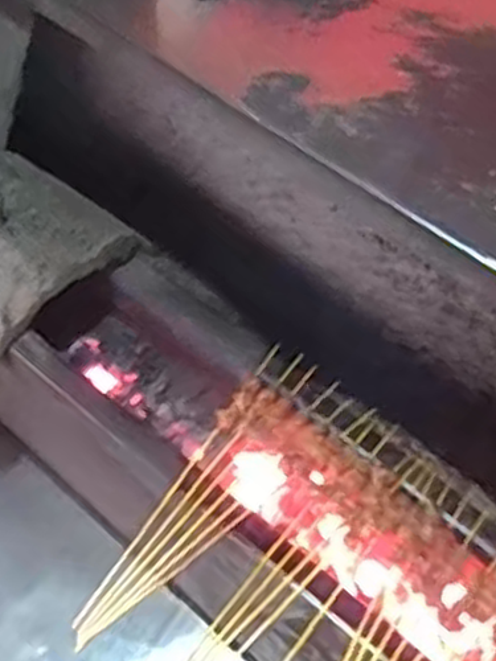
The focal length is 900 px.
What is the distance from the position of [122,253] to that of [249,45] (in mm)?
222

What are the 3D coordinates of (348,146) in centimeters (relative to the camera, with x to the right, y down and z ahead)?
(7.4, -13.8, 67.5)

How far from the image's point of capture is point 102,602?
64.0 cm

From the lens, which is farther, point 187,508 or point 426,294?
point 426,294

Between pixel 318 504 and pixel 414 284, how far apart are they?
0.22 metres

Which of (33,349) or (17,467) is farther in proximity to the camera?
(17,467)

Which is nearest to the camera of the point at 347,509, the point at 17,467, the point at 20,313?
the point at 347,509

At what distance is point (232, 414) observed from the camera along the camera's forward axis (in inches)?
29.34

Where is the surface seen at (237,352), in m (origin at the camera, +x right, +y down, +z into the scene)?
(-0.011, 0.020, 0.861)

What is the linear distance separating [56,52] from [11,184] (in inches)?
5.48

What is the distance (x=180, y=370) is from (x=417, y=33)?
37.1 centimetres

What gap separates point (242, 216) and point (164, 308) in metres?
0.15

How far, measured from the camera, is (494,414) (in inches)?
34.29

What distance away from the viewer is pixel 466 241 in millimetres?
648

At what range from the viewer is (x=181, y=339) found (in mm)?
868

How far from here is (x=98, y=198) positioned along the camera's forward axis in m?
0.99

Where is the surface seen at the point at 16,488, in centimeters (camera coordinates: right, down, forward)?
(-24.2, 16.5, 92.7)

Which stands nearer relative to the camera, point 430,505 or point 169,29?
point 430,505

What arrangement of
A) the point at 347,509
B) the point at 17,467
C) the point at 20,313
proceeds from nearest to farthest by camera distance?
the point at 347,509 < the point at 20,313 < the point at 17,467

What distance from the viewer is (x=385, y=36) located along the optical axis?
740 millimetres

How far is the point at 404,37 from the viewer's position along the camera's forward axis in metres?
0.74

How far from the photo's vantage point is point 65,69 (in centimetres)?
88.3

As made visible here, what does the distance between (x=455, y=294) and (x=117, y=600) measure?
1.247 ft
